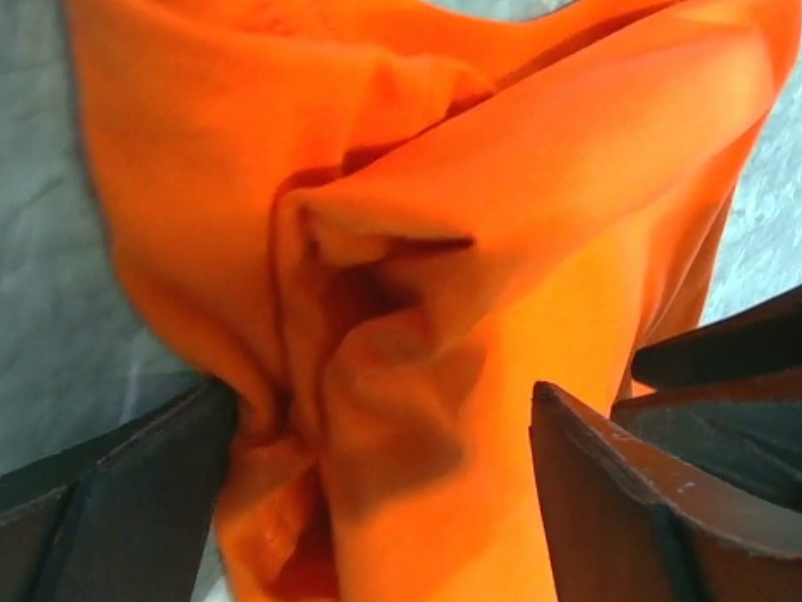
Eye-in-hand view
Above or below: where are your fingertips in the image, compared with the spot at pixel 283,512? Above.
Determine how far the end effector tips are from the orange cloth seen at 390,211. 5.3 cm.
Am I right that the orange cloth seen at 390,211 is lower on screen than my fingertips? No.
